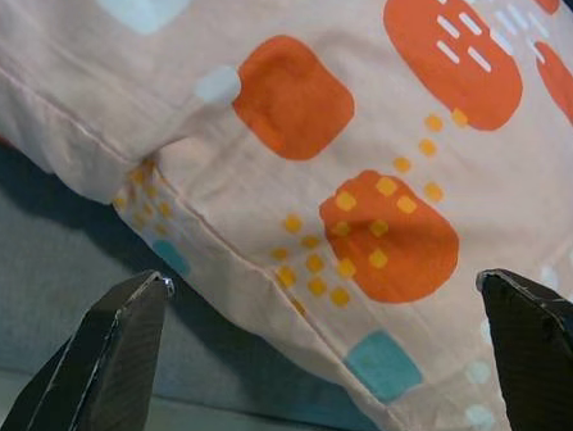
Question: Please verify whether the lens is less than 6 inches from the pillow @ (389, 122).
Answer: No

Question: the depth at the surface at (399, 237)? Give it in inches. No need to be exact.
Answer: 11

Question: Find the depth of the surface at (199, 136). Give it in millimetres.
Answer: 267

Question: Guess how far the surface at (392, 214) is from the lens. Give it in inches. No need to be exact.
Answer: 10

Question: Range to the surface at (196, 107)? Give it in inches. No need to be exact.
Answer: 10

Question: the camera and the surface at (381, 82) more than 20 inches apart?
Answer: No

